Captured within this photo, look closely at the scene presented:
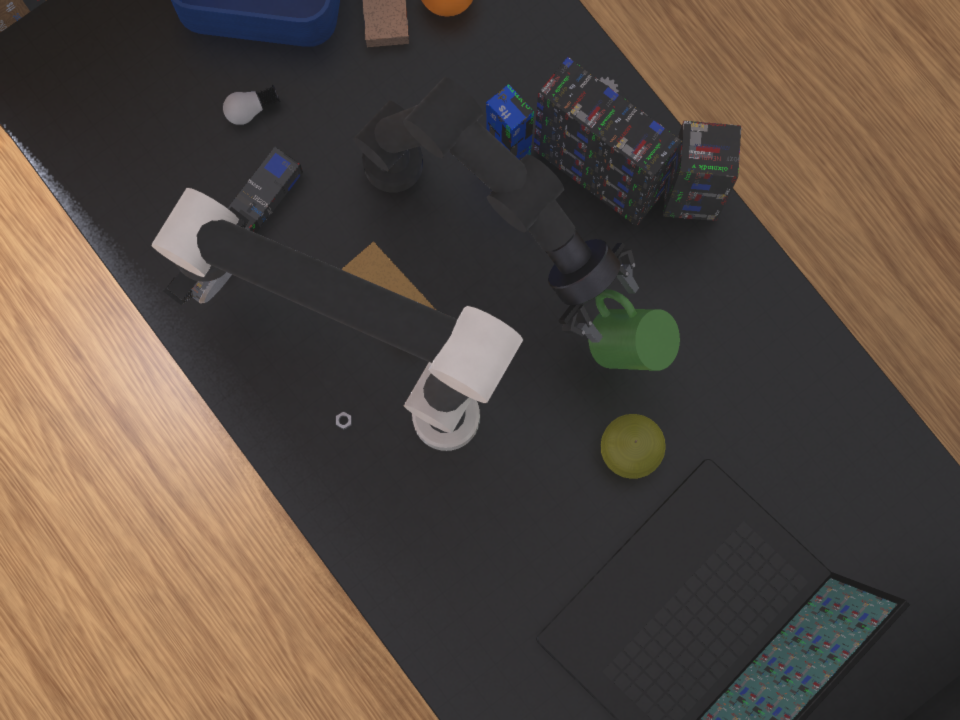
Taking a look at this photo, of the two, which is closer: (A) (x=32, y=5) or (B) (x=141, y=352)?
(A) (x=32, y=5)

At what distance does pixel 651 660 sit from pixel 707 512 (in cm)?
20.1

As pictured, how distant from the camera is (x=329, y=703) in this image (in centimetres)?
304.6

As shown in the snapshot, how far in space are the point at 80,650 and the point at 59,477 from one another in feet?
1.05

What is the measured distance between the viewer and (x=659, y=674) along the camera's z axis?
2.13 meters

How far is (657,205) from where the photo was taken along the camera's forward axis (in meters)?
2.25

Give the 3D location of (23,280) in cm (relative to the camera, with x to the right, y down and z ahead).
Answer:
(-86.2, -15.0, 319.8)

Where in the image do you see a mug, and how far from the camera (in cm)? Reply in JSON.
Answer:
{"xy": [634, 336], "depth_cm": 199.5}

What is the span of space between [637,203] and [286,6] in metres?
0.56

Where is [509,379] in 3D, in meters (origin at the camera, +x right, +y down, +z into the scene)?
(0.039, 0.025, 2.210)

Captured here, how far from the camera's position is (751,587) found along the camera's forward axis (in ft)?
7.04

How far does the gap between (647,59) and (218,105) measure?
48.22 inches

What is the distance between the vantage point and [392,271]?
2176 millimetres

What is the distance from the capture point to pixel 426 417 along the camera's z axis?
6.573 ft

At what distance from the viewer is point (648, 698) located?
212.0cm

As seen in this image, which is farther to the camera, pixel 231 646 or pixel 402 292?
pixel 231 646

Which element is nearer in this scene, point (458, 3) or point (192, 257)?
point (192, 257)

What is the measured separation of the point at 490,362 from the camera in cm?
163.3
